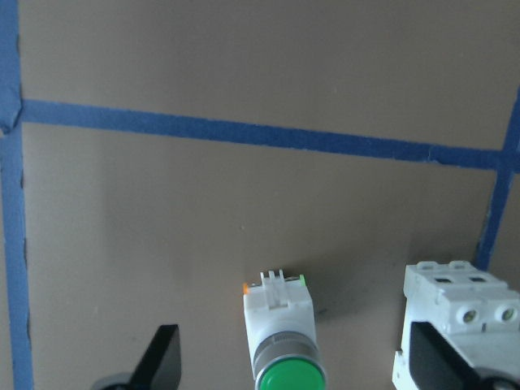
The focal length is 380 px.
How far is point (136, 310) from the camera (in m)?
0.191
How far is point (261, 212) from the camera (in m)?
0.184
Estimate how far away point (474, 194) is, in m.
0.192
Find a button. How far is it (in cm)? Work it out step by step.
Position in the image: (280, 337)
Edges: (247, 337), (315, 327)
Size in pixels = √((315 − 247)² + (337 − 327)²) = 69 px
Actual size ≈ 2.9 cm
Depth = focal length × actual size / size in pixels = 380 × 2.9 / 69 = 16.0 cm
